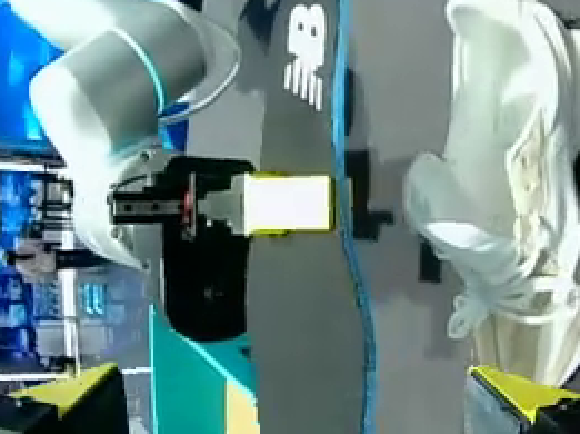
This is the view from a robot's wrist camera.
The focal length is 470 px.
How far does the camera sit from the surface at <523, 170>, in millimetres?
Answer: 229 mm
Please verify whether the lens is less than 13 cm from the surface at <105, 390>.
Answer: yes
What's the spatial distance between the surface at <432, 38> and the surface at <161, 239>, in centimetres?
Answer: 32.4 cm
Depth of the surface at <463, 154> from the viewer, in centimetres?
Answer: 27.8 cm
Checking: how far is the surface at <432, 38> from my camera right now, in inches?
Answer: 16.7 in
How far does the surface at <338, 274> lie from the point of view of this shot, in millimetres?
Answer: 185 mm
